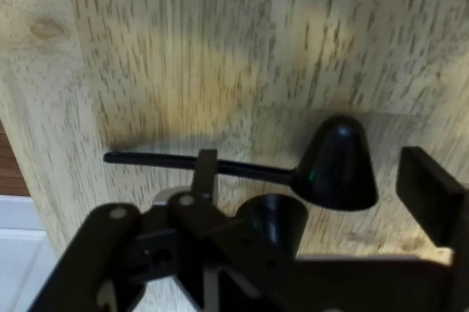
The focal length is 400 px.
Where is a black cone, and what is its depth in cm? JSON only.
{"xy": [333, 181], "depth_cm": 15.6}
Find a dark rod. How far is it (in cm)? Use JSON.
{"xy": [271, 175], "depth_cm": 16.7}
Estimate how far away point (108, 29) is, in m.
0.137
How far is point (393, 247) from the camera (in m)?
0.216
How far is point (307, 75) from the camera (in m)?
0.148
